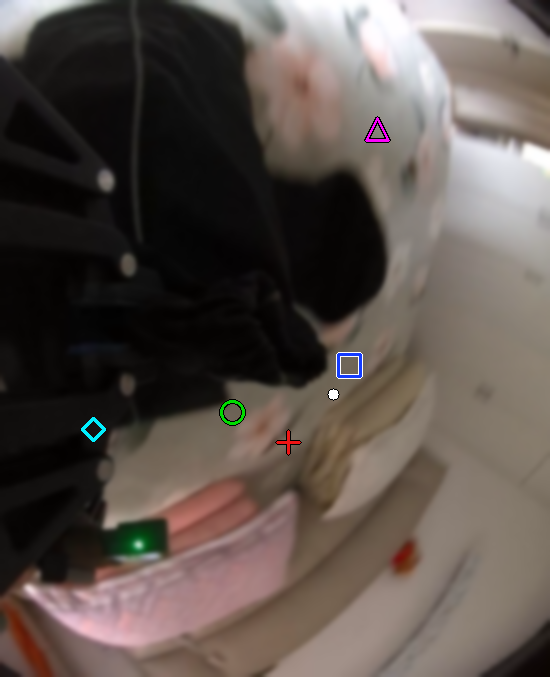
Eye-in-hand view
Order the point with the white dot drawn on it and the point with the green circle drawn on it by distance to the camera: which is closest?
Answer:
the point with the green circle drawn on it
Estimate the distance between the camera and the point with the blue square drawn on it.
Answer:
0.890 metres
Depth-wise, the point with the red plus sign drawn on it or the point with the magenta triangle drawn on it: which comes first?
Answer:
the point with the magenta triangle drawn on it
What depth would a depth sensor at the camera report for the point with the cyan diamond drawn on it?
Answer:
0.058 metres
